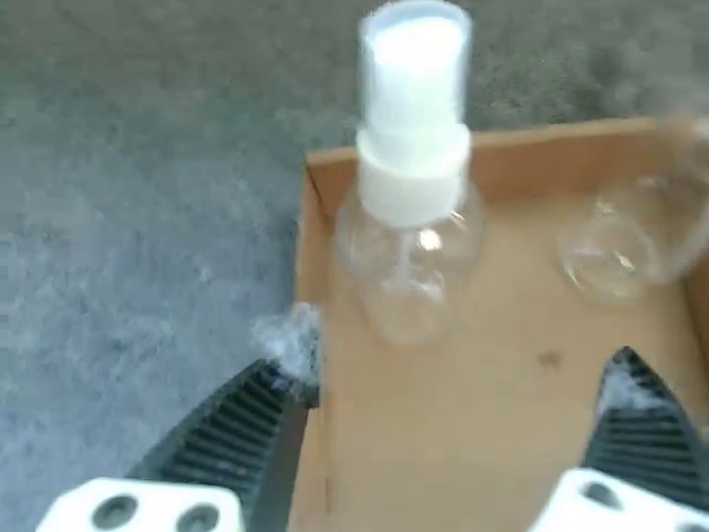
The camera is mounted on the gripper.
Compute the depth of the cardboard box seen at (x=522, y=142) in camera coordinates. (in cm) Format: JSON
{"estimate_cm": 18.1}
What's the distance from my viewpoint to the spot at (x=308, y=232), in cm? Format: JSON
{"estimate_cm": 20.0}
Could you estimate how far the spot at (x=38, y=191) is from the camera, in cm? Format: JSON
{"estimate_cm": 26.6}
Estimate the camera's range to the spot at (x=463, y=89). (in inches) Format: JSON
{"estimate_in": 9.4}
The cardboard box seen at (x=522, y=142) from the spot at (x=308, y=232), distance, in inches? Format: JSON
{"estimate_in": 3.4}
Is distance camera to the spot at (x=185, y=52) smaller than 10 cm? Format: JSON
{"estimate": false}
